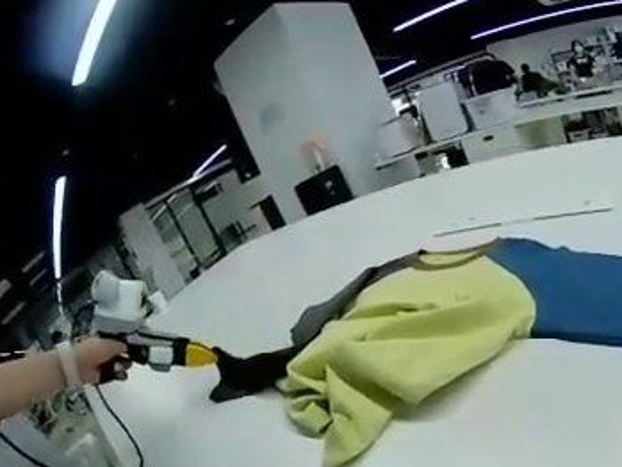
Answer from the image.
The depth at pixel (189, 173) is 5.99 m.
From the viewpoint of this photo, pixel (198, 286) is 1.55 m away.
The depth of pixel (319, 305) is 0.53 m.
Pixel (423, 257) has a depth from the camera of 0.52 m.
A straight line from pixel (198, 286) to pixel (319, 305) would be 1.14 m long.
